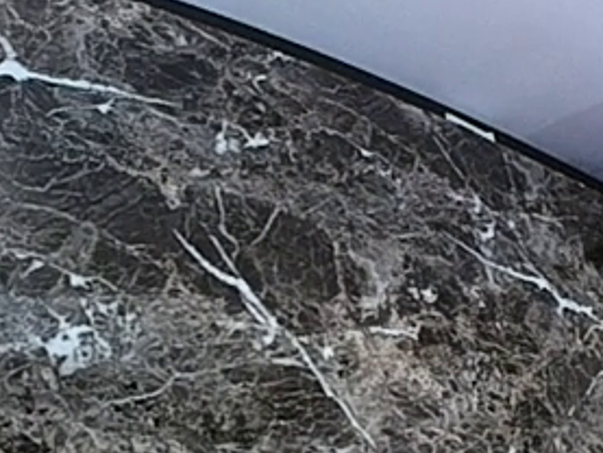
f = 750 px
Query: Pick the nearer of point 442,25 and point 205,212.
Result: Point 205,212.
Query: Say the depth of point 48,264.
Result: Maybe 35.6cm.
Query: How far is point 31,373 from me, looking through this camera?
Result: Somewhere near 32.7cm.
